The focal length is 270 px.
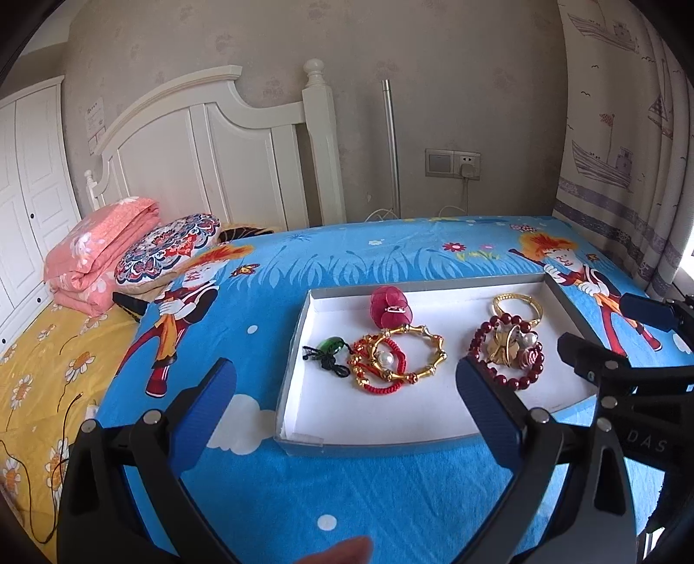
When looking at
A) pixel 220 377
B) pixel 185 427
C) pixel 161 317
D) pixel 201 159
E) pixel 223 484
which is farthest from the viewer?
pixel 201 159

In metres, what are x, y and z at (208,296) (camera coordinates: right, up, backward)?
(-0.201, -0.015, -0.355)

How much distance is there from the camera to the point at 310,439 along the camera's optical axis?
18.0cm

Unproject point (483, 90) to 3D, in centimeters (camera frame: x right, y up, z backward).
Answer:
(40.7, 58.0, -55.7)

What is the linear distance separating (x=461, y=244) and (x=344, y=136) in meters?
0.548

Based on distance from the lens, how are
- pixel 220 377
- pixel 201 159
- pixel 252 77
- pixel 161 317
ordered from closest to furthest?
pixel 220 377, pixel 161 317, pixel 252 77, pixel 201 159

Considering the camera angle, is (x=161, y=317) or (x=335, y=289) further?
(x=161, y=317)

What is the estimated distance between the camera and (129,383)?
0.743ft

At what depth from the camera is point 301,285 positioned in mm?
358

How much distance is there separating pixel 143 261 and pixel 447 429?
0.744 metres

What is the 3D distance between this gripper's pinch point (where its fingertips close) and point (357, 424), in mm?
93

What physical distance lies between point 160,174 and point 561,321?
1.312 meters

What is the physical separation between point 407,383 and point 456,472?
0.290 feet

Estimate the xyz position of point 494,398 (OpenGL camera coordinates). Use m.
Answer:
(0.049, -0.037, -0.073)

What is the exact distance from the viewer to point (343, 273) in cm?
37.0

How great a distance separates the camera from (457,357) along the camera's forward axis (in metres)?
0.227

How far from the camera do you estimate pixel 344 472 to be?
0.515ft

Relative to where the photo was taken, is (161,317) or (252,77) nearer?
(161,317)

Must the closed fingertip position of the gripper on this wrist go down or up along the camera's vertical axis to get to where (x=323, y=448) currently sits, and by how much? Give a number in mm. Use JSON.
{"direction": "down", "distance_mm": 70}

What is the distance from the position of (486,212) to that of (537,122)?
371 mm

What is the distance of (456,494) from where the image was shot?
0.425 ft

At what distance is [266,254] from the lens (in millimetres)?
428

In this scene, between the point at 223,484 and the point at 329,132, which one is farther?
the point at 329,132

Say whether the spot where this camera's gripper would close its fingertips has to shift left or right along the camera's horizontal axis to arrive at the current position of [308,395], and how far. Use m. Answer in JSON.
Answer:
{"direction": "left", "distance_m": 0.032}

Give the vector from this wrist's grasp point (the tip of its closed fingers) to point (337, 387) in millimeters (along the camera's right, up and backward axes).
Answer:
(-7, -52, -88)

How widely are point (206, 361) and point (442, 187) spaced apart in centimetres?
78.8

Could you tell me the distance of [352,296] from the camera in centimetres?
29.1
